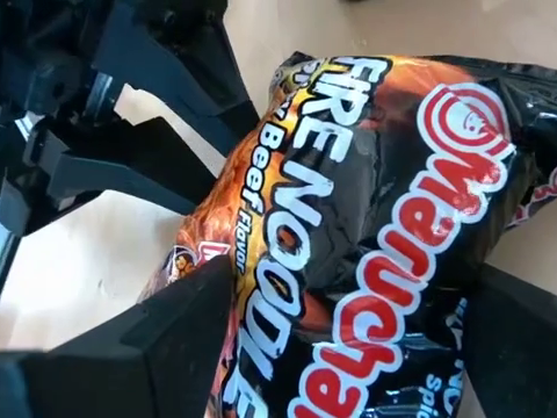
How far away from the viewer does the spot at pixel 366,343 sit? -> The spot at pixel 366,343 sits about 3.1in away.
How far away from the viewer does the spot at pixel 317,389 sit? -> The spot at pixel 317,389 sits about 3.3in away.
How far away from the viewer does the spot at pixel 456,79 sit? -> The spot at pixel 456,79 sits about 3.4in away.
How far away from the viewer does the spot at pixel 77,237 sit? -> The spot at pixel 77,237 sits about 10.8in away.
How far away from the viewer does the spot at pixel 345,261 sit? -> The spot at pixel 345,261 sits about 3.4in away.
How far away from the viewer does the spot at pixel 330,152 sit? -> The spot at pixel 330,152 sits about 3.6in away.
